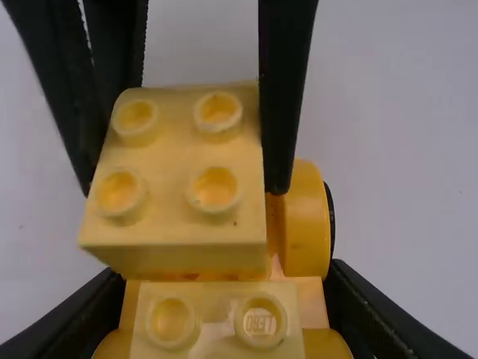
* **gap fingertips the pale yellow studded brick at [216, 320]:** 1.3 inches.
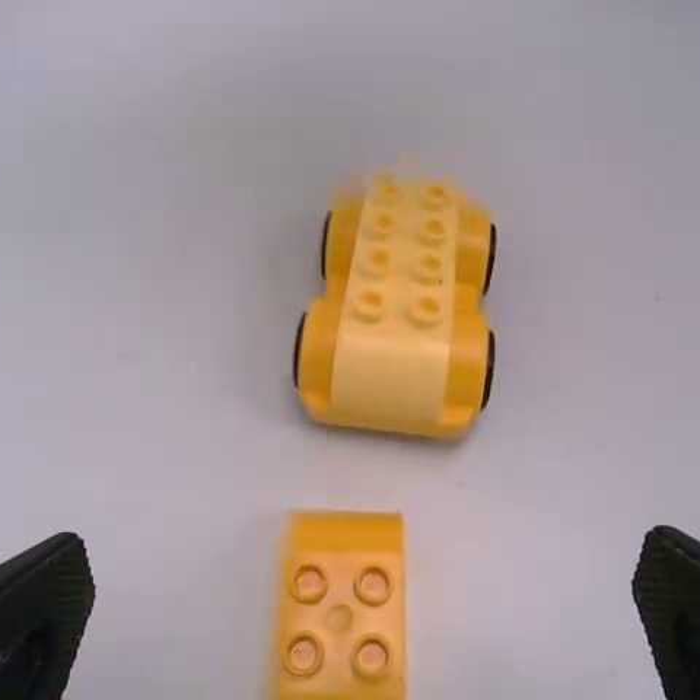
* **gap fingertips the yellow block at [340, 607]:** 1.9 inches.
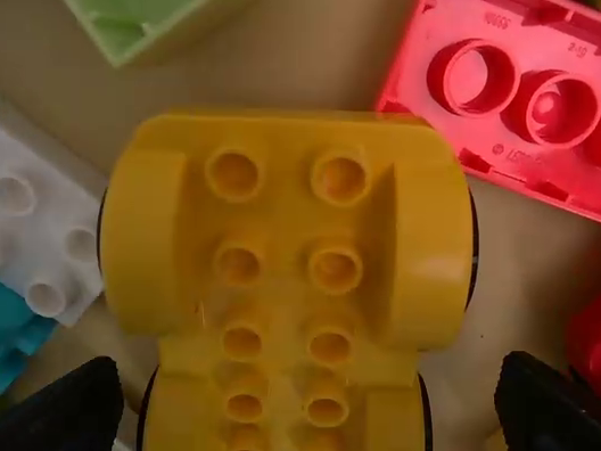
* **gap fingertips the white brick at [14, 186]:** 2.9 inches.
